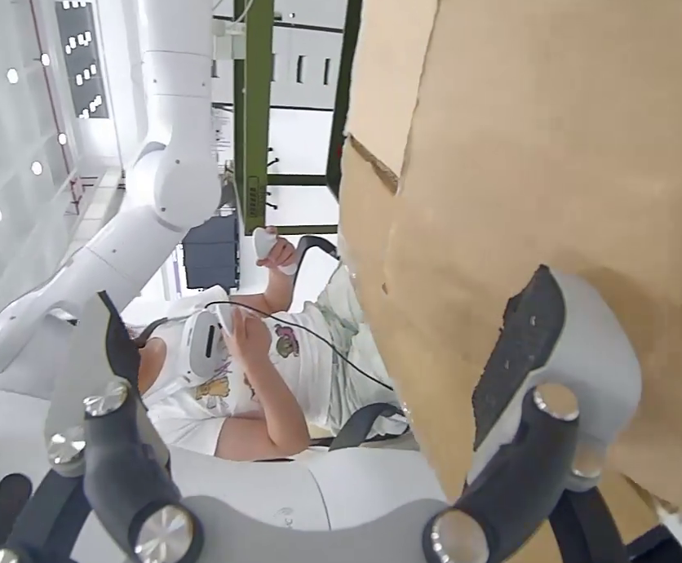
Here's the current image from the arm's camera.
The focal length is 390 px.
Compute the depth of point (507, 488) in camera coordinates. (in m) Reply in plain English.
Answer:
0.06 m or so.
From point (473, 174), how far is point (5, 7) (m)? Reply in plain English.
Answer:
Somewhere around 7.63 m.
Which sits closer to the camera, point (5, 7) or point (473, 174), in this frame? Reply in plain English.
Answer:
The nearer one is point (473, 174).
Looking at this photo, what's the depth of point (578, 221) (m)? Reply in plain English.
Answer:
Depth: 0.12 m.
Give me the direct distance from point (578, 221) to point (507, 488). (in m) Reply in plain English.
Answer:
Around 0.09 m.
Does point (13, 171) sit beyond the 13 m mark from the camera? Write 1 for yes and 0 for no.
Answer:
0
